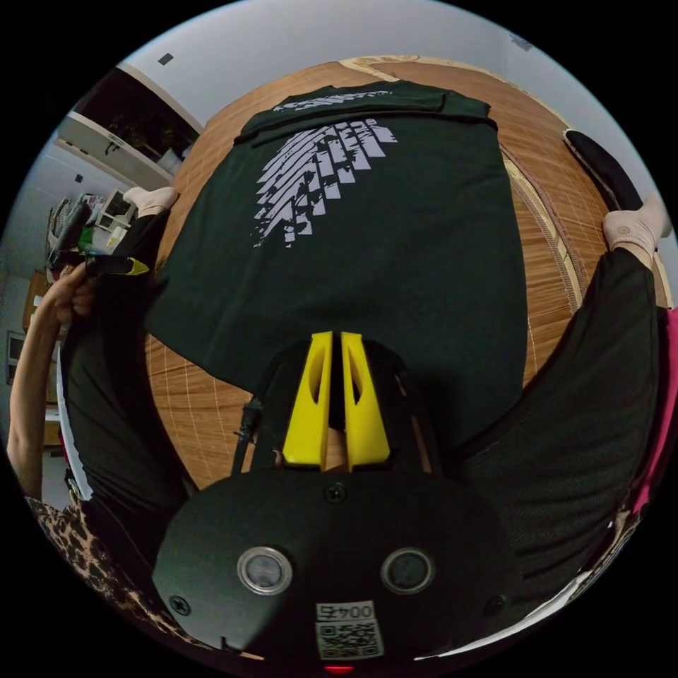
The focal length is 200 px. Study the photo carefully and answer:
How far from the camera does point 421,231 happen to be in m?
0.193

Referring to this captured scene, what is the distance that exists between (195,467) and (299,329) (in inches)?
14.71

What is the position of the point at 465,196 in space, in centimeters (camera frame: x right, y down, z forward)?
(15.9, -18.9, 18.0)

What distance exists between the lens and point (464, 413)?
0.548 feet

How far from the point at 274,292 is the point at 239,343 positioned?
3.29 inches

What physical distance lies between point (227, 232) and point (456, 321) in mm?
382

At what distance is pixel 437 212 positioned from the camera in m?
0.189

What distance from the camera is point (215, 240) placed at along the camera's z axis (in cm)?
29.3

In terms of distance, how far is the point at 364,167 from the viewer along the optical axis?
0.221 meters

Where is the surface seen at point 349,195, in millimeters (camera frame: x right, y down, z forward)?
(11, -202, 224)

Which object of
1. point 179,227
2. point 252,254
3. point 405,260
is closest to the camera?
point 405,260

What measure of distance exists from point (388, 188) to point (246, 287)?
9.35 inches

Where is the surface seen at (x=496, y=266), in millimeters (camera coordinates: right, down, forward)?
(172, -86, 167)

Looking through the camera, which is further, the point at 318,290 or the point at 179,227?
the point at 179,227

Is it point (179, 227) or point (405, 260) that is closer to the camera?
point (405, 260)

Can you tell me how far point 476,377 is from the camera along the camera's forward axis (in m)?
0.167

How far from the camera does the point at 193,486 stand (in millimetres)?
297

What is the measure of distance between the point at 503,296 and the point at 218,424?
42.0cm

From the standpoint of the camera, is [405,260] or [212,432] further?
[212,432]

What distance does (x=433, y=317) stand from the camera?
0.184 m

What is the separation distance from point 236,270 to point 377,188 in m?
0.235

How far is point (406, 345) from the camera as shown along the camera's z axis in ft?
0.621

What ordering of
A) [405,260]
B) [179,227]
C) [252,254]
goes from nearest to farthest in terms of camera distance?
[405,260], [252,254], [179,227]
